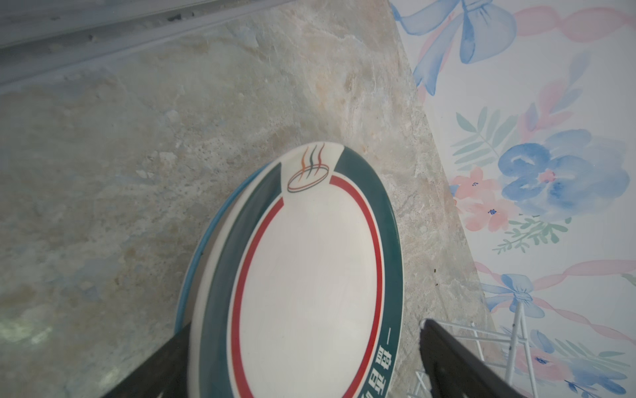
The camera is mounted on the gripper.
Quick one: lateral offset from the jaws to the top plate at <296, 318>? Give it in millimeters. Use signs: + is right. -10
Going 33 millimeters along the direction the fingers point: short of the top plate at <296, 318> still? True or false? True.
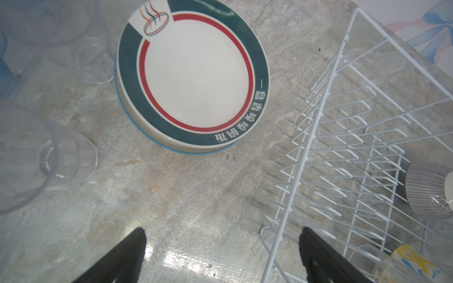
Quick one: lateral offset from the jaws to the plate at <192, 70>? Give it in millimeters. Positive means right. -40
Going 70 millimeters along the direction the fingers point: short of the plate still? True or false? True.
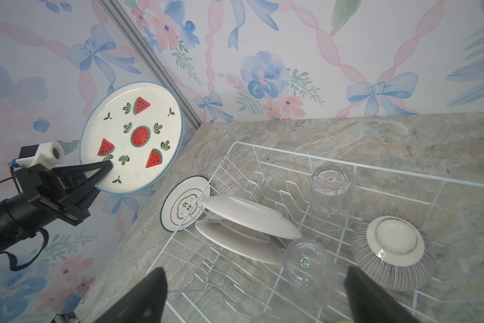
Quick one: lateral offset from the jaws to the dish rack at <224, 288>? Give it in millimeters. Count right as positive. -63
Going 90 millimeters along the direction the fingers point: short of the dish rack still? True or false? True.
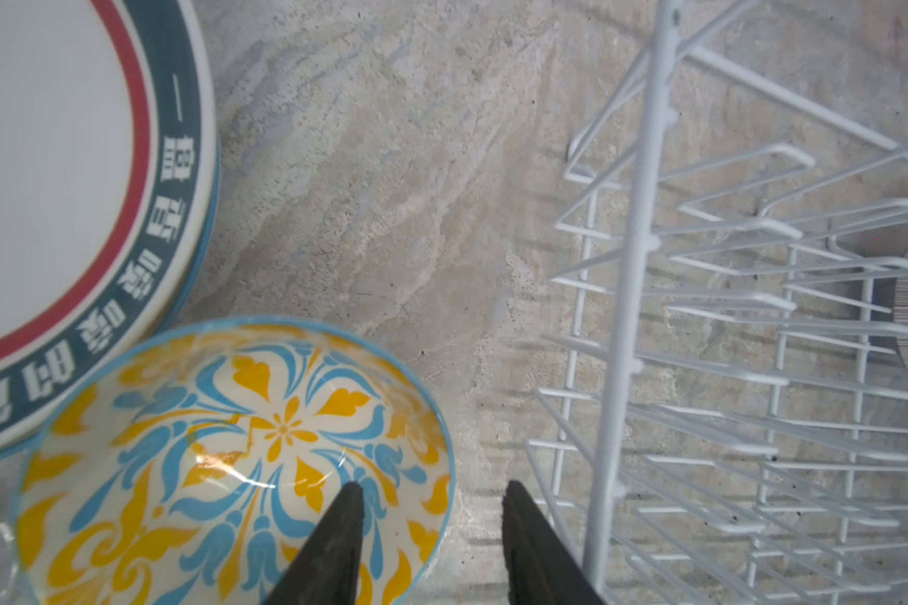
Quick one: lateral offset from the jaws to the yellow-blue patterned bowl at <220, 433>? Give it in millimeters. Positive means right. -81
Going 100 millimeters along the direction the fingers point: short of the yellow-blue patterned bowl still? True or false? False.
